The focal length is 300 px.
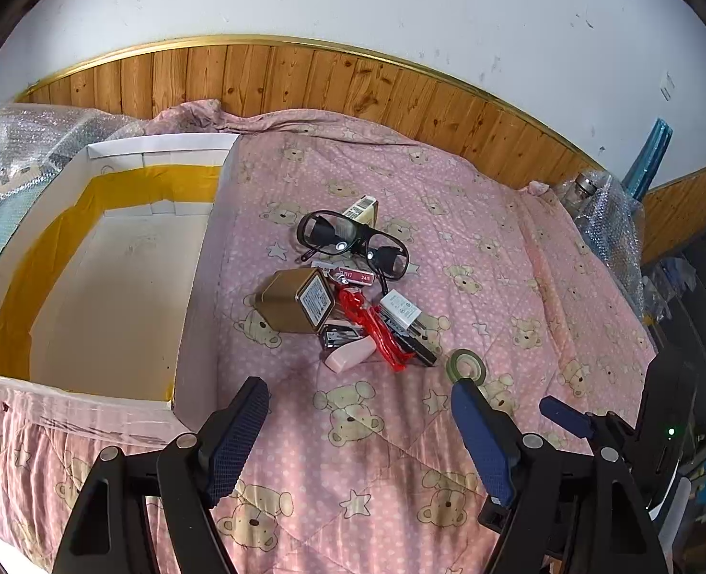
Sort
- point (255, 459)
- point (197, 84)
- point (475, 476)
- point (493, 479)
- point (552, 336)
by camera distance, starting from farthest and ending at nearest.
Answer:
point (197, 84) → point (552, 336) → point (475, 476) → point (255, 459) → point (493, 479)

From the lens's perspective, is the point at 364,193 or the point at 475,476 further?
the point at 364,193

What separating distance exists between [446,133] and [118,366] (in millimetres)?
768

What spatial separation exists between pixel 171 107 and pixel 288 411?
64.6 centimetres

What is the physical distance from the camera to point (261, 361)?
10.03 inches

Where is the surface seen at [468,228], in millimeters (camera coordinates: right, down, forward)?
(212, -109, 508)

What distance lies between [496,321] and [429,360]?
142 mm

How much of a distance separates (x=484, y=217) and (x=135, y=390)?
2.105 feet

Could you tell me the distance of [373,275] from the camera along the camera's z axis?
329 millimetres

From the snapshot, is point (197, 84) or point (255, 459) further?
point (197, 84)

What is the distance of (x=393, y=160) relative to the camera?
591 millimetres

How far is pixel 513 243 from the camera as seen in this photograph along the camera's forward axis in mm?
527

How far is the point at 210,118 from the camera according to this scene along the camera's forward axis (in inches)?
19.96

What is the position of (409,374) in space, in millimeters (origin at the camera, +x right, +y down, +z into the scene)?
(57, 89, 286)

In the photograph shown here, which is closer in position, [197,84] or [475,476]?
[475,476]

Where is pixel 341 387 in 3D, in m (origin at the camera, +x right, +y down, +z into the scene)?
(-0.011, 0.092, 0.261)

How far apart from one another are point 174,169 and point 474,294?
43.3 cm

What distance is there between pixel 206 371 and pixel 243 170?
1.208 ft

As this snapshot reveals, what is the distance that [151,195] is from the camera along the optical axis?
31.3cm

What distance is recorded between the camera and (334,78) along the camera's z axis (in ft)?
1.682

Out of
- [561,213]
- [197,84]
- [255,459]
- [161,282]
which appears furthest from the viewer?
[561,213]

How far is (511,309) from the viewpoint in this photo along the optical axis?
392 mm

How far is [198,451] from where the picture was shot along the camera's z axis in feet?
0.217
